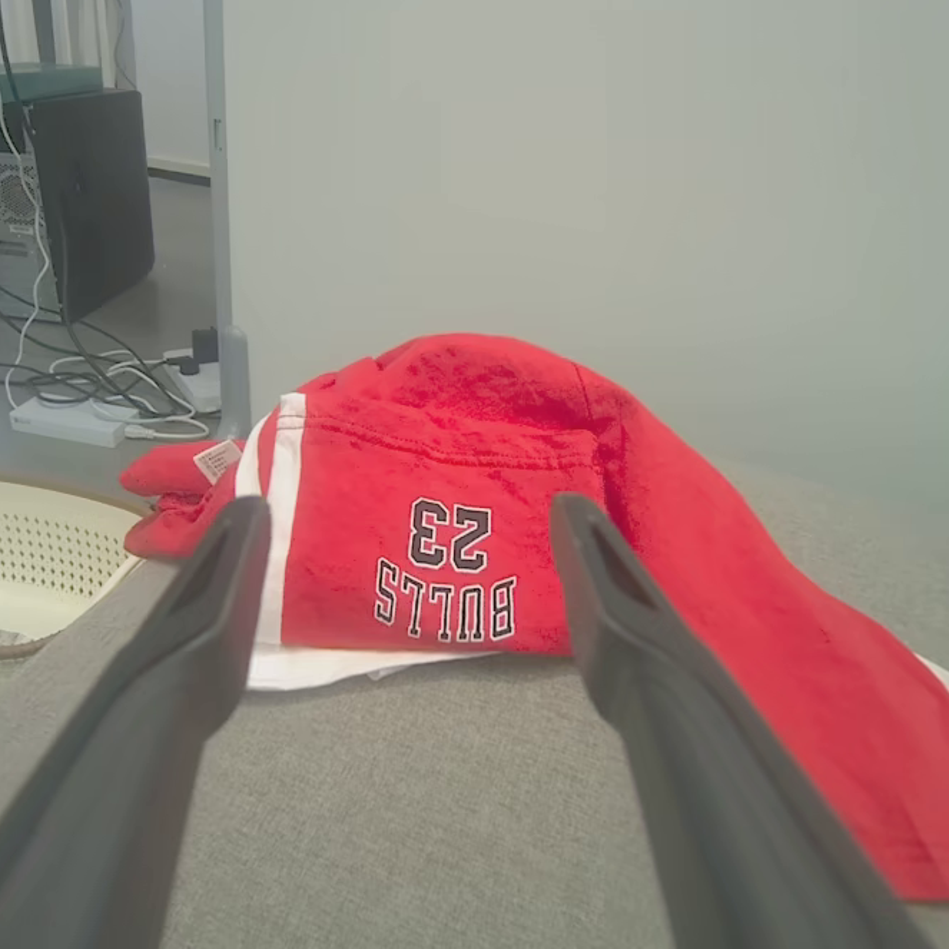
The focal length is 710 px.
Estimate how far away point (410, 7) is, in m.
0.706
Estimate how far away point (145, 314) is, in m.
1.725
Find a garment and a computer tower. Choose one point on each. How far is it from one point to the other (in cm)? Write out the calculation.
Garment: at (412, 457), depth ≈ 31.3 cm
Computer tower: at (82, 156), depth ≈ 146.2 cm
Gap across the image ≈ 96.1 cm
Depth gap = 146.2 - 31.3 = 114.9 cm
Straight-line distance = √(gap across the image² + depth gap²) = √(96.1² + 114.9²) = 149.8 cm
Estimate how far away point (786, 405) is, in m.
0.733
